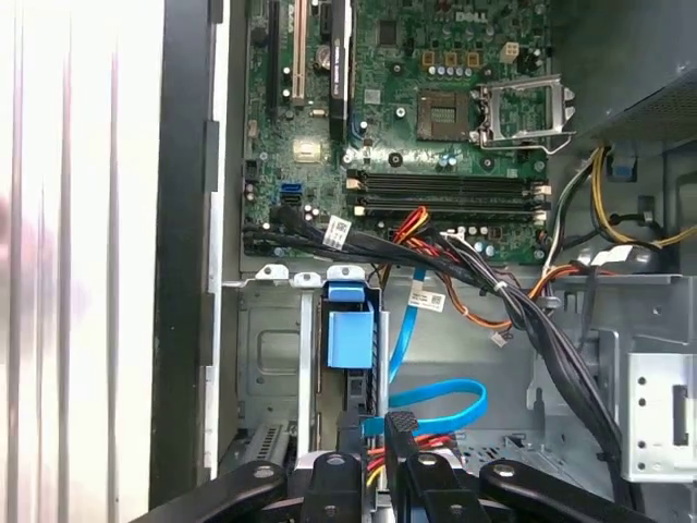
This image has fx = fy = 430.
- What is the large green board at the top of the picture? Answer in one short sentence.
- It is a computer motherboard.
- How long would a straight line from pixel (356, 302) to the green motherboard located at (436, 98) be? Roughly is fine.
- About 22 cm, straight-line.
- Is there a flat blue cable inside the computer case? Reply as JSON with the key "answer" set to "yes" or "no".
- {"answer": "yes"}
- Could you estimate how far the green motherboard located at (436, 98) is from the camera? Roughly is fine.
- I'd say 35 cm.
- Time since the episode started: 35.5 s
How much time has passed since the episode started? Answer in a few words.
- 35.5 seconds
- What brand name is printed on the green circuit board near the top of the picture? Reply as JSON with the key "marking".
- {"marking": "DELL"}
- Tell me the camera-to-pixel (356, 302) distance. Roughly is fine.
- About 20 cm.
